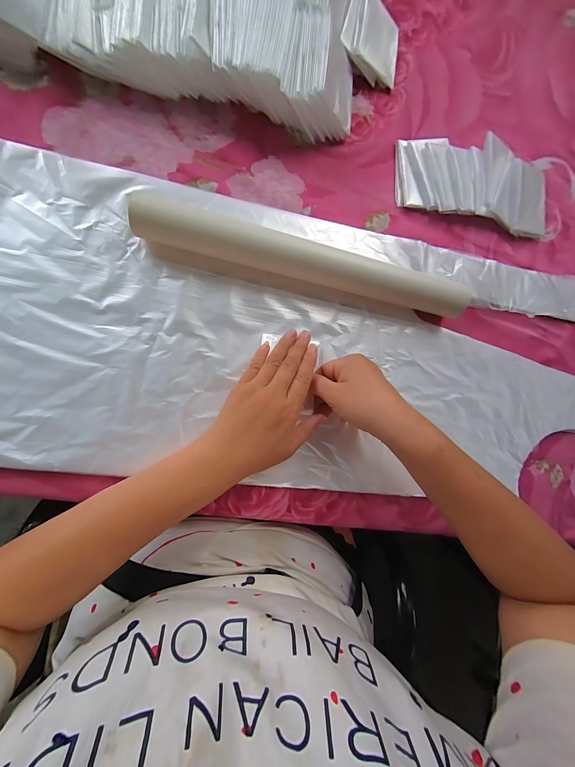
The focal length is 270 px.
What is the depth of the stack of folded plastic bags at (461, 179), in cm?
34.9
